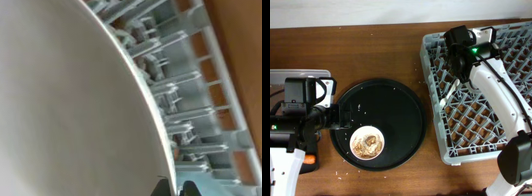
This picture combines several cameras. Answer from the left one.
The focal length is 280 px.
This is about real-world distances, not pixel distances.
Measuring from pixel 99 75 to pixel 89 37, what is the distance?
0.061ft

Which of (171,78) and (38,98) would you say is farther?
(171,78)

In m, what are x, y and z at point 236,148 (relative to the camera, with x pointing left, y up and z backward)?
(-0.165, -0.079, -0.412)

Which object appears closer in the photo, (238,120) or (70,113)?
(70,113)

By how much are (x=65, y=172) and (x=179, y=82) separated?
0.938 feet

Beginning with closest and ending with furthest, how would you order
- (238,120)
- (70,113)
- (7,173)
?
(70,113)
(7,173)
(238,120)

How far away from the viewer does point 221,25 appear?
56.9cm

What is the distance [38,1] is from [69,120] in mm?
62

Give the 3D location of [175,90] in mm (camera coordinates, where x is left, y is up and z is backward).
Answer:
(-72, 12, -437)

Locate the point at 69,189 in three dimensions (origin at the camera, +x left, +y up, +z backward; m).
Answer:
(0.035, -0.053, -0.166)

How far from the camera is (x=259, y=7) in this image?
50.9 cm

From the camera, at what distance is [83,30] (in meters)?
0.131

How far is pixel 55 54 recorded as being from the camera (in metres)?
0.145

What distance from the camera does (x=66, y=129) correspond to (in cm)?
16.0

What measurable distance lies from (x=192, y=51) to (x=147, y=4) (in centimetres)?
9.7

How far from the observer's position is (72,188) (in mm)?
164

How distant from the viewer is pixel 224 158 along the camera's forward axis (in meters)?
0.436

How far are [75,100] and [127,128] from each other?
3.2 cm

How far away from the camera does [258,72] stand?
544 millimetres

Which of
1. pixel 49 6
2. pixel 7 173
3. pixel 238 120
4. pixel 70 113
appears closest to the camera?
pixel 49 6

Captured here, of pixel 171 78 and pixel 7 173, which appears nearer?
pixel 7 173

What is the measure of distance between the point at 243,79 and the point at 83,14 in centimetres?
51.7

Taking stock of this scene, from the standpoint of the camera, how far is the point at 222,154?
43.4cm
